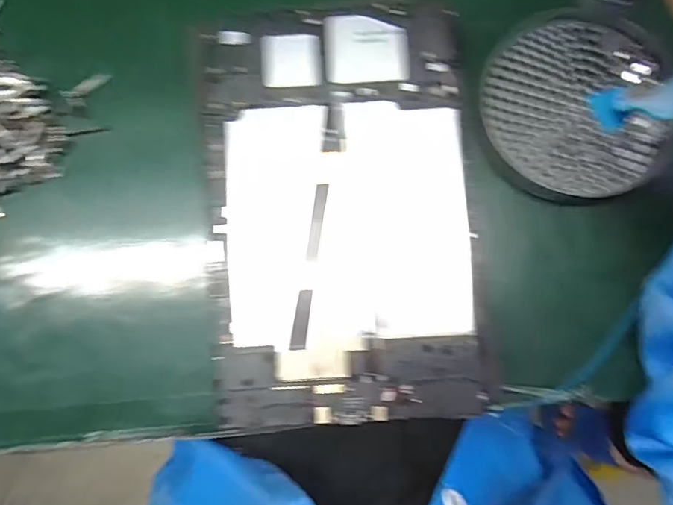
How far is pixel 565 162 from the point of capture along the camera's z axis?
29.1 centimetres

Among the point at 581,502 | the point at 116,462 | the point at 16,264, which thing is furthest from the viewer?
the point at 116,462

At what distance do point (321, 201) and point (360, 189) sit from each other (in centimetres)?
2.4

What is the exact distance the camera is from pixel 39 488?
100.1 centimetres

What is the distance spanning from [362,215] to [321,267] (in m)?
0.039

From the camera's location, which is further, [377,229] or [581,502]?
[581,502]

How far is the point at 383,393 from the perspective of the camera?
0.264m

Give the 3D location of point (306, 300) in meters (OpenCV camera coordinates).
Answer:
(-0.017, 0.028, 0.274)

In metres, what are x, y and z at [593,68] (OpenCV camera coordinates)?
(0.161, -0.115, 0.297)

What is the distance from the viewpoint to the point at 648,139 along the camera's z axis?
28.7 cm

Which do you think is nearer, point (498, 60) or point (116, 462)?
point (498, 60)

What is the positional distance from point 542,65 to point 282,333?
22.9 cm

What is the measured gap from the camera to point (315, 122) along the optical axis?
281 mm

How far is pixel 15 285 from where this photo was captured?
311 millimetres

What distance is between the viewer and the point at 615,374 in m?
0.286

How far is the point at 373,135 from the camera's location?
0.930ft

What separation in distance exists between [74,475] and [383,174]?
1.066 m

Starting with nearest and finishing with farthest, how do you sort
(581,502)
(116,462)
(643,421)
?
(643,421) → (581,502) → (116,462)

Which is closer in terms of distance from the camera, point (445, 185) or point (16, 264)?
point (445, 185)

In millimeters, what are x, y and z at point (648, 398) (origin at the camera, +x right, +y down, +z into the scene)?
(181, 85, 274)

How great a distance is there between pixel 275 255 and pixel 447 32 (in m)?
0.168

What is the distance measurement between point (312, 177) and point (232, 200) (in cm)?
4.9

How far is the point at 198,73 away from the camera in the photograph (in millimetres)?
288
